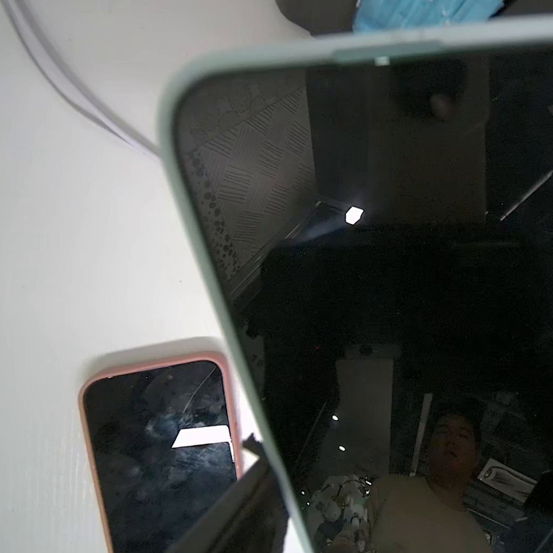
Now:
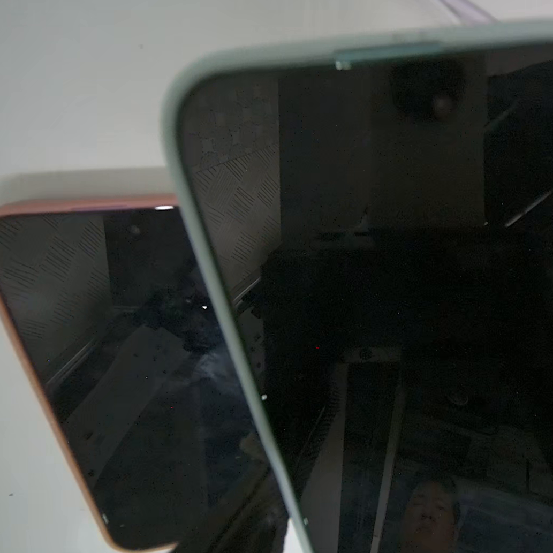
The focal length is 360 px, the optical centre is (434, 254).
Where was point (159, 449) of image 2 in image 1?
[164, 526]
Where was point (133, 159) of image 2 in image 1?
[170, 336]
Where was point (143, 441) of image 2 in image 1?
[154, 521]
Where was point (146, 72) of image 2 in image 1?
[183, 292]
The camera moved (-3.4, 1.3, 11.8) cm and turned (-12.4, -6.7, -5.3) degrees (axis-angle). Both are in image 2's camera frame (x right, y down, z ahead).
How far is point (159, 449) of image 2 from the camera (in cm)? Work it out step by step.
Same point in image 1: (164, 526)
Lens distortion: small, but non-square pixels can throw off triangulation
Estimated depth ≈ 15.3 cm
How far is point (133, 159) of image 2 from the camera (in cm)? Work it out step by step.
Same point in image 1: (170, 336)
Lens distortion: small
Corrected for the turn = (170, 336) rotated by (12.4, 6.7, 5.3) degrees = (231, 233)
Shift in x = 231 - 133 = 98 px
Pixels from centre = 231 - 434 = -203 px
Depth = (focal length · move right - pixels from centre · move ahead) / shift = (360 · (-3.4) - (-203) · 11.8) / 98 = (-1224 - (-2395.4)) / 98 = 1171.4 / 98 = 12.0 cm
